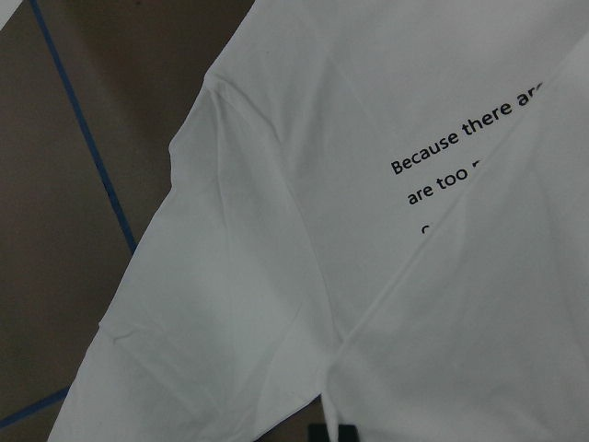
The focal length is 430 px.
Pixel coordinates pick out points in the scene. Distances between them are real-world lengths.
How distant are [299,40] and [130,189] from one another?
0.212m

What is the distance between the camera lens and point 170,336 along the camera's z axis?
0.393 m

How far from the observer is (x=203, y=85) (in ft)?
1.176

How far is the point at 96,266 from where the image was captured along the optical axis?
435mm

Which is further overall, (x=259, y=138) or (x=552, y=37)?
(x=259, y=138)

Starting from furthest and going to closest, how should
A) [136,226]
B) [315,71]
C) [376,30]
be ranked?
[136,226] > [315,71] > [376,30]

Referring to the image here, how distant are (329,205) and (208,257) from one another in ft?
0.402

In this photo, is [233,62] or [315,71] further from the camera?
[233,62]

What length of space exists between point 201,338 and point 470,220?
9.77 inches

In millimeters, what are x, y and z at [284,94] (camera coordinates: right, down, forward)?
(-8, -95, 323)

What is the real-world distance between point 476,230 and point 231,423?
260 mm

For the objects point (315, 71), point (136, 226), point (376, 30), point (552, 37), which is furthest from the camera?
point (136, 226)

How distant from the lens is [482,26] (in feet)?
0.848

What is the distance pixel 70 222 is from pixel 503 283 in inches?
16.28

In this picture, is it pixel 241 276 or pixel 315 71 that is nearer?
pixel 315 71

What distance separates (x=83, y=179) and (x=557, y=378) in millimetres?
435

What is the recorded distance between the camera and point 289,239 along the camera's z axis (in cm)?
32.9

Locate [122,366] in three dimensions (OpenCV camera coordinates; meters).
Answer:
(-0.173, 0.147, 0.425)

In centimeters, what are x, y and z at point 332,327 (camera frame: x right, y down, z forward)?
(2.8, 8.0, 31.7)

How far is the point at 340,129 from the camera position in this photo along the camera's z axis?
305mm

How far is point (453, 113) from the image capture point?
0.269 metres

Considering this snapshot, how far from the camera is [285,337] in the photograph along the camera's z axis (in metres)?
0.337

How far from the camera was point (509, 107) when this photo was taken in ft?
0.835
